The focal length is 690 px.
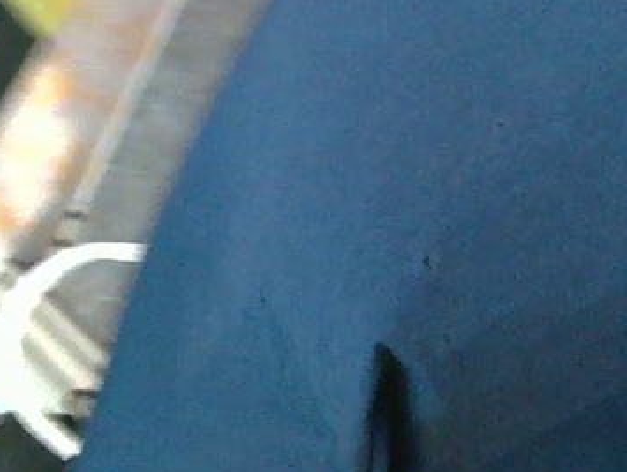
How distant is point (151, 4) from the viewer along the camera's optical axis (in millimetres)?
715

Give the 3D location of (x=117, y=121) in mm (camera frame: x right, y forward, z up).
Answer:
(-178, 657, 105)

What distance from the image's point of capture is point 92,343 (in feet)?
1.983

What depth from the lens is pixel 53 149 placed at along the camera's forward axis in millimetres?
708

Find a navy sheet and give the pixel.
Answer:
(514, 198)

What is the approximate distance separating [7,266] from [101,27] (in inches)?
9.91

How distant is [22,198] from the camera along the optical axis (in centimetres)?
70.6

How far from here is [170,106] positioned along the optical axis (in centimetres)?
61.0

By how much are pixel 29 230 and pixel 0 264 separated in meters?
0.043

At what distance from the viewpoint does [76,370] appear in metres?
0.608

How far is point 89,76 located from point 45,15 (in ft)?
1.816

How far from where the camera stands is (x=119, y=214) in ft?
2.033

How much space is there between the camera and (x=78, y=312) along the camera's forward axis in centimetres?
63.0

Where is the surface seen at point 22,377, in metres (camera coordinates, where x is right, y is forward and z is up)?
(-0.266, 0.654, -0.130)

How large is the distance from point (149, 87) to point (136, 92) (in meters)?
0.017
